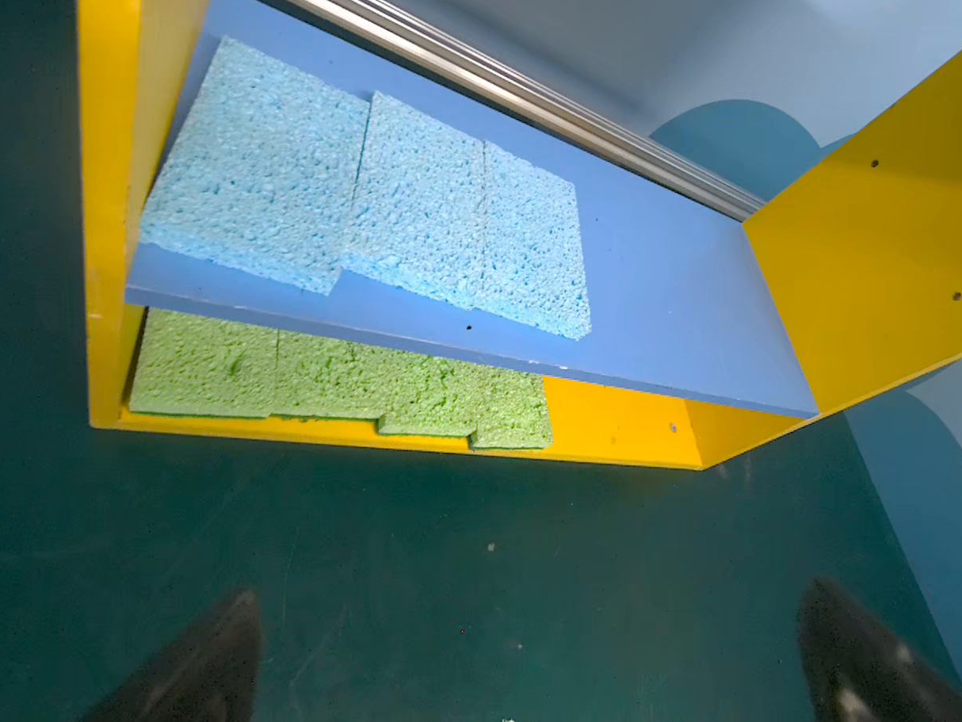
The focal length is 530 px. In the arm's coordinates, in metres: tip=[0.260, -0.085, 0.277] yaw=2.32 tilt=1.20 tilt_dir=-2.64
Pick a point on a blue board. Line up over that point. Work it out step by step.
Blue board: pixel (670, 300)
Where the gripper would land: (240, 697)
Gap right in the image ≈ 0.208 m
Gap up in the image ≈ 0.227 m
Image right, in the arm's axes = (cos(yaw), sin(yaw)) = (cos(2.32), sin(2.32)) = (-0.681, 0.732)
Image up, in the arm's axes = (-sin(yaw), cos(yaw)) = (-0.732, -0.681)
Move = gap right × image right + gap up × image up = 0.208 × (-0.681, 0.732) + 0.227 × (-0.732, -0.681) = (-0.308, -0.002) m
Target = tip + move = (0.260, -0.085) + (-0.308, -0.002) = (-0.048, -0.087) m
Length of the move = √((-0.308)² + (-0.002)²) = 0.308 m
Lined up before moving (within 0.02 m)? 0.308 ≥ 0.02, so no
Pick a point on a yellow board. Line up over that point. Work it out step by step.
Yellow board: pixel (611, 423)
Where the gripper would land: (240, 697)
Gap right in the image ≈ 0.256 m
Gap up in the image ≈ 0.197 m
Image right, in the arm's axes = (cos(yaw), sin(yaw)) = (cos(2.32), sin(2.32)) = (-0.681, 0.732)
Image up, in the arm's axes = (-sin(yaw), cos(yaw)) = (-0.732, -0.681)
Move = gap right × image right + gap up × image up = 0.256 × (-0.681, 0.732) + 0.197 × (-0.732, -0.681) = (-0.319, 0.053) m
Target = tip + move = (0.260, -0.085) + (-0.319, 0.053) = (-0.059, -0.032) m
Length of the move = √((-0.319)² + 0.053²) = 0.323 m
Lined up before moving (within 0.02 m)? 0.323 ≥ 0.02, so no
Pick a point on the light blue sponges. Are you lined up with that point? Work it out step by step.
Light blue sponges: pixel (373, 201)
Where the gripper would land: (240, 697)
Gap right in the image ≈ -0.021 m (measured in the arm's xy plane; from this camera angle, the point appears right of the landing spot)
Gap up in the image ≈ 0.182 m
Image right, in the arm's axes = (cos(yaw), sin(yaw)) = (cos(2.32), sin(2.32)) = (-0.681, 0.732)
Image up, in the arm's axes = (-sin(yaw), cos(yaw)) = (-0.732, -0.681)
Move = gap right × image right + gap up × image up = -0.021 × (-0.681, 0.732) + 0.182 × (-0.732, -0.681) = (-0.119, -0.139) m
Target = tip + move = (0.260, -0.085) + (-0.119, -0.139) = (0.141, -0.224) m
Length of the move = √((-0.119)² + (-0.139)²) = 0.183 m
Lined up (within 0.02 m)? 0.183 ≥ 0.02, so no
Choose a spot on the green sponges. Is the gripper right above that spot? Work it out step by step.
Green sponges: pixel (340, 381)
Where the gripper would land: (240, 697)
Gap right in the image ≈ 0.006 m
Gap up in the image ≈ 0.154 m
Image right, in the arm's axes = (cos(yaw), sin(yaw)) = (cos(2.32), sin(2.32)) = (-0.681, 0.732)
Image up, in the arm's axes = (-sin(yaw), cos(yaw)) = (-0.732, -0.681)
Move = gap right × image right + gap up × image up = 0.006 × (-0.681, 0.732) + 0.154 × (-0.732, -0.681) = (-0.117, -0.100) m
Target = tip + move = (0.260, -0.085) + (-0.117, -0.100) = (0.143, -0.185) m
Length of the move = √((-0.117)² + (-0.100)²) = 0.154 m
Lined up (within 0.02 m)? 0.154 ≥ 0.02, so no
